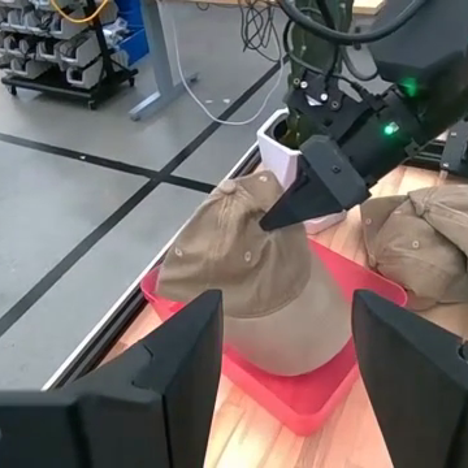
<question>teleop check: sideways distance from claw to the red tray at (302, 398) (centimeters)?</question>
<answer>Maybe 4.2 centimeters right.</answer>
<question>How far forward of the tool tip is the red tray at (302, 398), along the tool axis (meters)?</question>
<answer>Roughly 0.261 meters ahead of the tips.</answer>
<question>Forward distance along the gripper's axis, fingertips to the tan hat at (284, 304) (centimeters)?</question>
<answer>Roughly 26.4 centimeters ahead of the tips.</answer>
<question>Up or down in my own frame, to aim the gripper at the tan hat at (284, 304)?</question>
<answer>Move down.</answer>
